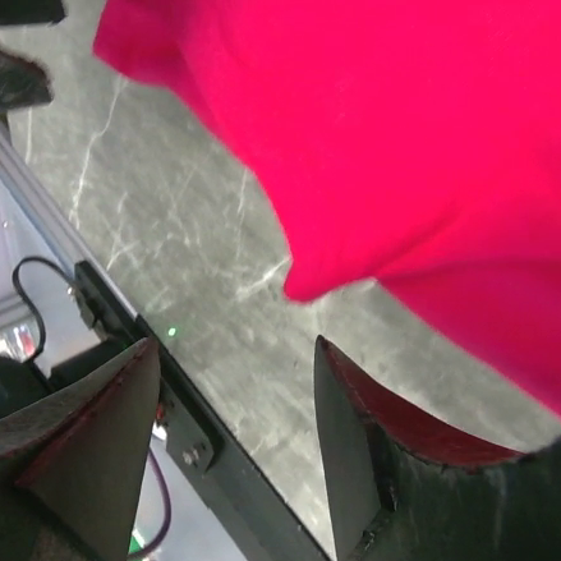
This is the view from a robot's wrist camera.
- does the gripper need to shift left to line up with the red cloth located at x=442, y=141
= no
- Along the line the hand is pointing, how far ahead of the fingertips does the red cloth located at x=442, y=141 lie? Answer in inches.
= 1.0
